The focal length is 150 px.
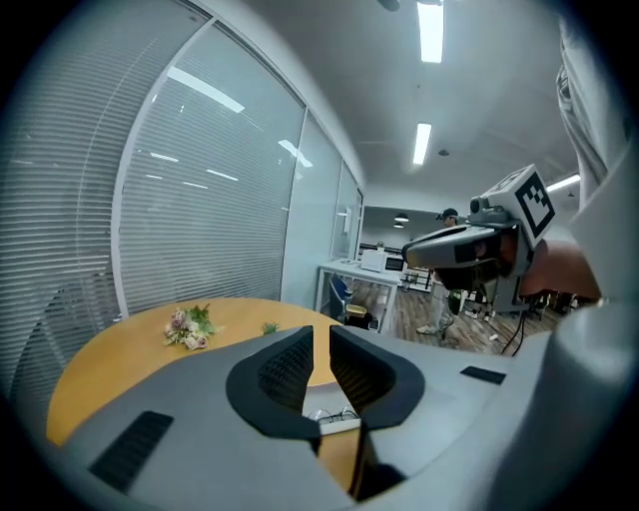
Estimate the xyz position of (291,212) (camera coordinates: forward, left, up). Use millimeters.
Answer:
(1292, 270, 379)

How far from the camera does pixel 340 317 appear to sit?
3.418 feet

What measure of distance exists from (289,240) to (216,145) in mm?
895

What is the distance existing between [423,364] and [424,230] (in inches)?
232.01

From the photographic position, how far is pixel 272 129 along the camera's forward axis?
2.988 ft

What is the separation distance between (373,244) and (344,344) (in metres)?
5.372

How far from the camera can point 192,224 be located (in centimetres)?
59.7

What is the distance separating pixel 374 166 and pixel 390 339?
204.48 inches

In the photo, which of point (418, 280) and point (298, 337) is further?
point (418, 280)

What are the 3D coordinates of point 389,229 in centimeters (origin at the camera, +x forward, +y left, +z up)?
(491.2, -237.9, 88.8)

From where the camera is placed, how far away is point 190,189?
55.3 centimetres

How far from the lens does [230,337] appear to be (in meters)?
0.446

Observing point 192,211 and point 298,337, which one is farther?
point 192,211

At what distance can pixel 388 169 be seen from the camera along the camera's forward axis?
4017 millimetres

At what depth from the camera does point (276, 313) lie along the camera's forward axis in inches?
26.57

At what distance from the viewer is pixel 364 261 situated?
6.933 ft

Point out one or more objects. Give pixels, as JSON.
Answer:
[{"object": "case", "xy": [337, 420]}]

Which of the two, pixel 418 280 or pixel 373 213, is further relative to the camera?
pixel 373 213
